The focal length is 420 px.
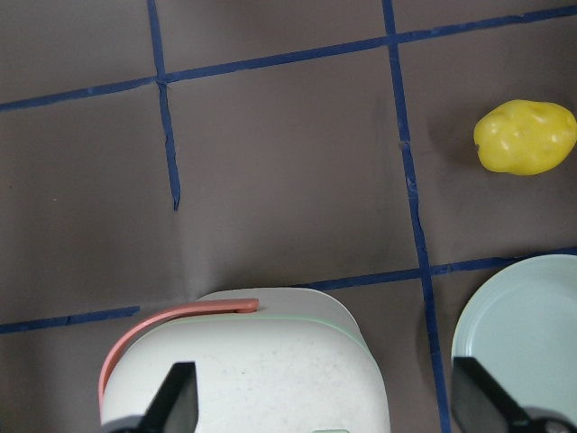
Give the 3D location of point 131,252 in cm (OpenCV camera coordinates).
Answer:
(-17.4, 4.1, 44.5)

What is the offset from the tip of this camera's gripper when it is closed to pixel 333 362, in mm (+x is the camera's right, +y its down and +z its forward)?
(13, 30, 94)

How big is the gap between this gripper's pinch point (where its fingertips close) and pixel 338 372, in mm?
101

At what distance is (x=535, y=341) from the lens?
0.41 metres

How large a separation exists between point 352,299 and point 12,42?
46.0 cm

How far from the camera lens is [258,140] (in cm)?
43.5

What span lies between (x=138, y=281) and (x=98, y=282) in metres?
0.04

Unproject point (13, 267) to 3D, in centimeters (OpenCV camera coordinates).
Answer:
(-30.6, 5.9, 45.4)

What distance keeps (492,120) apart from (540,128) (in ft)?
0.13

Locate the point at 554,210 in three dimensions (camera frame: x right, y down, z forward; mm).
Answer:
(260, -3, 415)

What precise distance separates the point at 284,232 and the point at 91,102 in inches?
9.84

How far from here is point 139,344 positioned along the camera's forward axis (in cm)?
27.2

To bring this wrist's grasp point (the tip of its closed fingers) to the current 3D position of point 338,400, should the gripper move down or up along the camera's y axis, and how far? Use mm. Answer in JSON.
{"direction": "down", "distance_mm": 52}

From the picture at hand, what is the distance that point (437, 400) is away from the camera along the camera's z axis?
42.4 cm

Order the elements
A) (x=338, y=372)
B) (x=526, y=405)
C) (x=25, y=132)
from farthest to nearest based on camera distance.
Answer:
1. (x=25, y=132)
2. (x=526, y=405)
3. (x=338, y=372)

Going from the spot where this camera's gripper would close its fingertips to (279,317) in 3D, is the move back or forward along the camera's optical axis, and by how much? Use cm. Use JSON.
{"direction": "forward", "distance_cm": 12.0}

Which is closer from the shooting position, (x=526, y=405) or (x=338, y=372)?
(x=338, y=372)

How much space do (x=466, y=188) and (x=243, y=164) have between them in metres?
0.23

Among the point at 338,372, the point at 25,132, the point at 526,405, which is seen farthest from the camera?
the point at 25,132

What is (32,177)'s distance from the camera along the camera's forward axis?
45.2cm

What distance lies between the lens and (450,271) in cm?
42.2

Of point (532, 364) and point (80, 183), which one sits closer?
point (532, 364)

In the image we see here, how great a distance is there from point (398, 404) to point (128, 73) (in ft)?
1.47

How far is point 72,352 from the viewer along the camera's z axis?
45.0cm

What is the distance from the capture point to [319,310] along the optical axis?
1.025 feet

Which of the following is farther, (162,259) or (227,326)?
(162,259)

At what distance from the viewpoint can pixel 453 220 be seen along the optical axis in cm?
42.2
